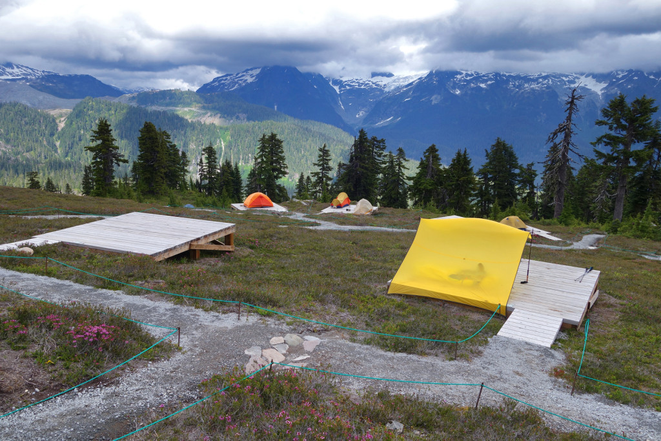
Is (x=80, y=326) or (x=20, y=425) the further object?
(x=80, y=326)

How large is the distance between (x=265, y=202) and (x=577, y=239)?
32285 mm

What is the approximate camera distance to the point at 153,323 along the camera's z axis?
8297 millimetres

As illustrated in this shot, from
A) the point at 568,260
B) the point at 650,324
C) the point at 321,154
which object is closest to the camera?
the point at 650,324

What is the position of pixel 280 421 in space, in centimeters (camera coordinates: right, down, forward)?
(-71, 285, 525)

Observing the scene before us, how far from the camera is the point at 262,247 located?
61.1 feet

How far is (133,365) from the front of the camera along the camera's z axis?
6.46 metres

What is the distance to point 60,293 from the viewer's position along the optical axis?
30.3 feet

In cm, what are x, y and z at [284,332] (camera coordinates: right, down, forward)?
(-106, 257, 855)

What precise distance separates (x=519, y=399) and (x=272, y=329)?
16.9 feet

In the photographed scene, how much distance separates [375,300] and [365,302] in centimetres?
40

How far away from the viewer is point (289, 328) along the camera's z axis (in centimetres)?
881

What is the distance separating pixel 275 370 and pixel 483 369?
432 cm

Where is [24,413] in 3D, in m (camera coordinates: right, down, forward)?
(-4.16, 2.62, 5.04)

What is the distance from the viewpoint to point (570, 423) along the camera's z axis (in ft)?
19.7

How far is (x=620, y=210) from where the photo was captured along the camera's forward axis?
129 feet

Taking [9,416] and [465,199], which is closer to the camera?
[9,416]

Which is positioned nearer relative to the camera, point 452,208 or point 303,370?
point 303,370

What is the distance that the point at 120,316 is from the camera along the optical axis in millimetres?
8031

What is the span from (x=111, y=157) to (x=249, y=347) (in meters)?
57.3

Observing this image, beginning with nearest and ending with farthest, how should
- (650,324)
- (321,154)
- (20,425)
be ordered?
(20,425)
(650,324)
(321,154)

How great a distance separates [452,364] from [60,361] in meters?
7.28

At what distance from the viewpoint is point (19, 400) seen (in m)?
5.24
